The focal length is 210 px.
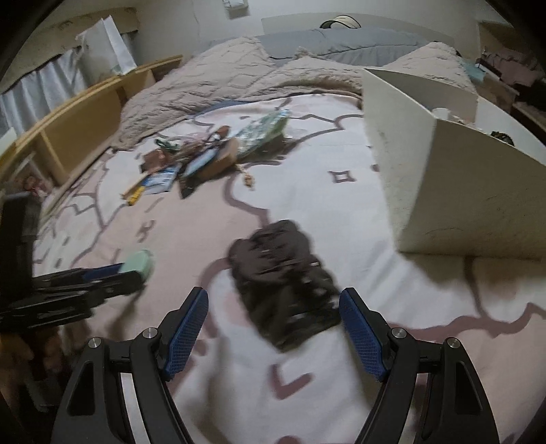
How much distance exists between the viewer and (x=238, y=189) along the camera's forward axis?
249 millimetres

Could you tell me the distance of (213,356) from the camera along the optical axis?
0.12m

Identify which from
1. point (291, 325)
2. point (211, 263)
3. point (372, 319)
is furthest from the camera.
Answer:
point (211, 263)

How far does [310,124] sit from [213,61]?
0.60 meters

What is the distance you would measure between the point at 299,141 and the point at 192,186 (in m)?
0.18

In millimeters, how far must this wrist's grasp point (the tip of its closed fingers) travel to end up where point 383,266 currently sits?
87

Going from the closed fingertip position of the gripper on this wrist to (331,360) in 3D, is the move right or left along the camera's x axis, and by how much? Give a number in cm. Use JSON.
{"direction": "right", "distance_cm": 3.3}

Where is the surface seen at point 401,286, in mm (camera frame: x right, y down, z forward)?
(93, 38, 132)

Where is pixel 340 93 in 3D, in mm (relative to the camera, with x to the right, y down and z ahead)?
(149, -325, 386)

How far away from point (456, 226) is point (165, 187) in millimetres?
370

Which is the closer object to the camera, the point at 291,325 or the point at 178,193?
the point at 291,325

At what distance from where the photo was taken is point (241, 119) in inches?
16.78

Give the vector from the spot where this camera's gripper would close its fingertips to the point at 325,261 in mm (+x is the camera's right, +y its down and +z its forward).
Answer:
(38, -17, 32)

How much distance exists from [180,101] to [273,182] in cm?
58.3

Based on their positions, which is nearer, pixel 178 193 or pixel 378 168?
pixel 378 168

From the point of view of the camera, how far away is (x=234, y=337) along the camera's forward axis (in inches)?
5.15

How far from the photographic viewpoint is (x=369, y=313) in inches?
3.36

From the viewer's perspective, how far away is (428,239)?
0.450 ft

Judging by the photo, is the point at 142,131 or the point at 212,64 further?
the point at 212,64

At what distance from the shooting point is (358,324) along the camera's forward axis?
85mm

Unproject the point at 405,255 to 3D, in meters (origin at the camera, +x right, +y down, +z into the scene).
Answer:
(0.110, 0.017, 0.152)

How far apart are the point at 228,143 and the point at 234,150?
1.7 centimetres

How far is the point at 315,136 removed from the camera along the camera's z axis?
31.2 cm

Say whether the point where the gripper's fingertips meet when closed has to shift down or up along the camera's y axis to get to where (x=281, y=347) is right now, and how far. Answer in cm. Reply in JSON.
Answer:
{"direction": "down", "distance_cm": 3.4}

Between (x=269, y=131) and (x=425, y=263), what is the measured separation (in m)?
0.24

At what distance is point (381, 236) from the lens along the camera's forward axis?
169mm

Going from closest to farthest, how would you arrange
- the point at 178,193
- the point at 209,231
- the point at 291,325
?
the point at 291,325 → the point at 209,231 → the point at 178,193
